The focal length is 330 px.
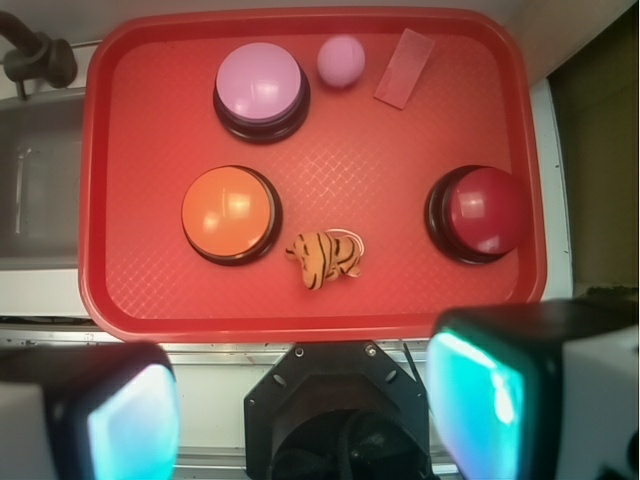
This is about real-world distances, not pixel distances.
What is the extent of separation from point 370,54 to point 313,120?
0.285 ft

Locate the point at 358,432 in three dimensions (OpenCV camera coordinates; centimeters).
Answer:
(3.3, 11.4, 19.7)

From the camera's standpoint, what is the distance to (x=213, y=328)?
27.8cm

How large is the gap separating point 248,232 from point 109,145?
0.165 meters

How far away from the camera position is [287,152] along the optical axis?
296mm

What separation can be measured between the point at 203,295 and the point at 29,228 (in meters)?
0.191

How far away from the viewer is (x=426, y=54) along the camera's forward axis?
0.293m

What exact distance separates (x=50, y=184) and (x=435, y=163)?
0.369 m

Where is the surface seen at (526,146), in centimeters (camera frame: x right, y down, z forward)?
(19.9, -8.8, 28.3)

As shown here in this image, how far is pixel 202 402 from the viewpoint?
28.7 centimetres

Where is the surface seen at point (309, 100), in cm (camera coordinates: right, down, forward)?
(0.5, -13.0, 29.5)

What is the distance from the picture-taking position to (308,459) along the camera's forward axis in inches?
7.67

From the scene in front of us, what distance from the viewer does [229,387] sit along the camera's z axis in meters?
0.288

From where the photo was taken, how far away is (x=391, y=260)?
289mm

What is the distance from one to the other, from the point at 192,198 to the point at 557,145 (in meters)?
0.348

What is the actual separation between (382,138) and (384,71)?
0.218ft

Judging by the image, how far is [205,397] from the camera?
0.288 metres

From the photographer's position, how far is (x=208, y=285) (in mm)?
289
